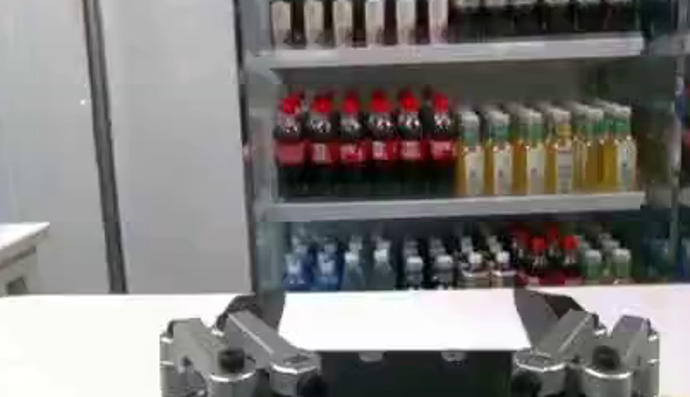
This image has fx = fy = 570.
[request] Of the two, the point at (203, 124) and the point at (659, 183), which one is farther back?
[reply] point at (203, 124)
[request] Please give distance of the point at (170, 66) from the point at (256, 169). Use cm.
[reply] 81
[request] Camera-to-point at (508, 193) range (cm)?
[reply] 134
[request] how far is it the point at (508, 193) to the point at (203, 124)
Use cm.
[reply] 107
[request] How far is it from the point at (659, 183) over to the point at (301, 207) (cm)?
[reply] 82
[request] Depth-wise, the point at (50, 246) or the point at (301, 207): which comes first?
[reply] point at (301, 207)
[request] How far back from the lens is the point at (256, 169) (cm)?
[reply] 128
